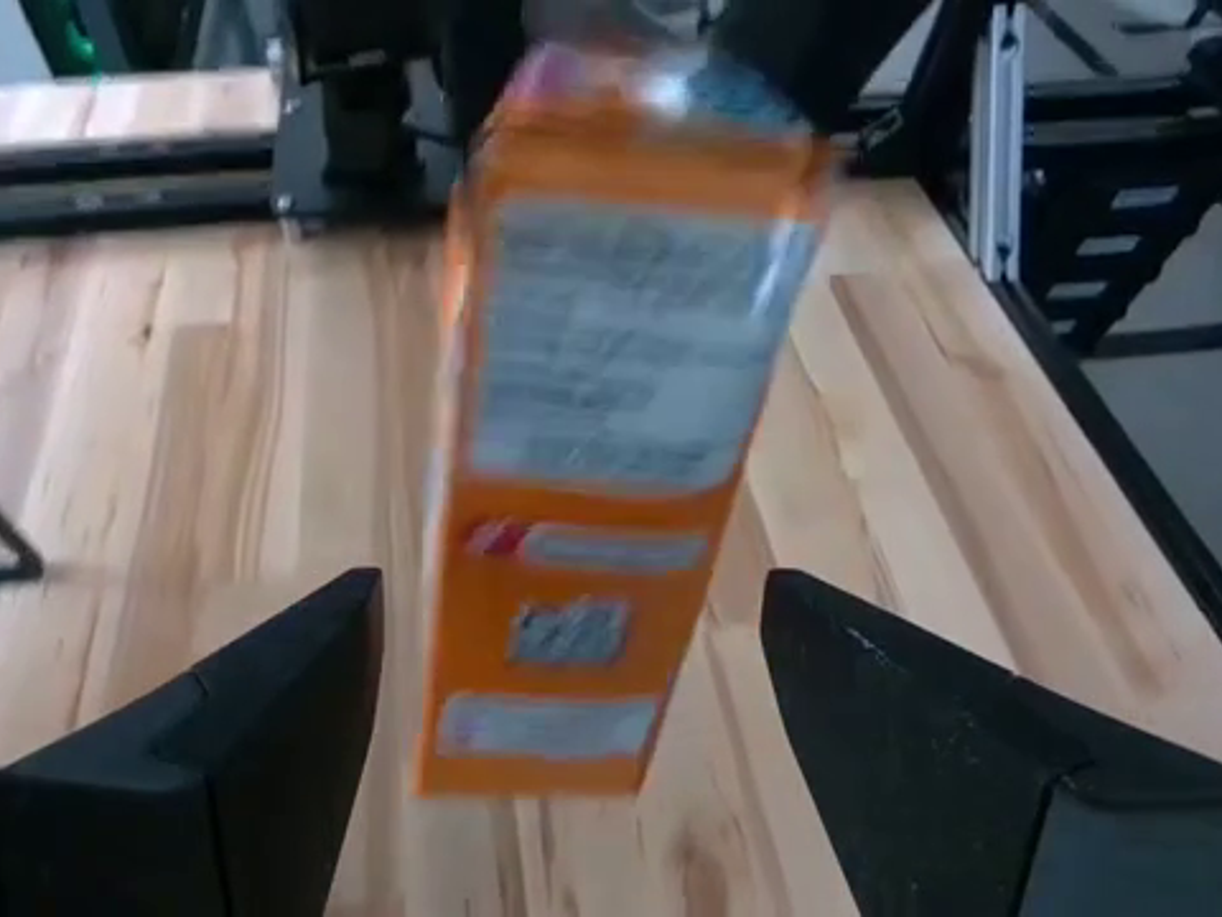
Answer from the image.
[request] Can you estimate how wide the orange box near column 642, row 192 actually is in millimeters? A rough figure will do. Tell me briefly.
[reply] roughly 41 mm
[request] what is distance of the orange box near column 642, row 192 to the camera
Report lengths in millimeters. A rough figure will do. Tell me briefly.
[reply] About 88 mm.
